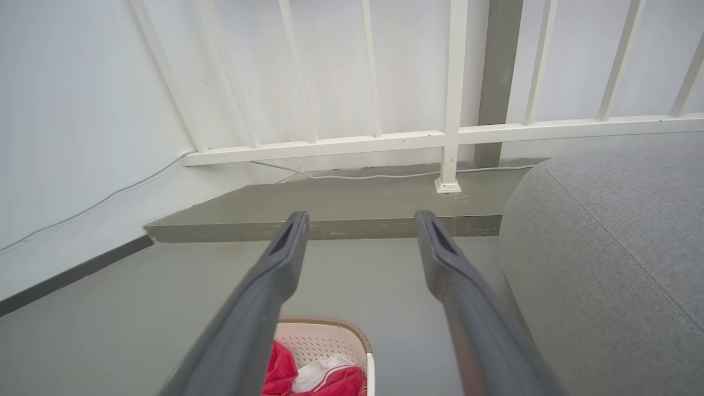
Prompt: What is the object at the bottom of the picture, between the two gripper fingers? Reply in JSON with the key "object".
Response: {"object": "basket"}

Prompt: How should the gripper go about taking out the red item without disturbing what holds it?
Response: Lower the open fingers from above, pinch a loose fold of the red material, and lift it slowly straight up without catching the rim.

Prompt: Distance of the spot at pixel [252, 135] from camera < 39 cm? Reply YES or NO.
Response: NO

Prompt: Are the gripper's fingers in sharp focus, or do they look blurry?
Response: They look somewhat blurry, especially toward the bottom of the picture.

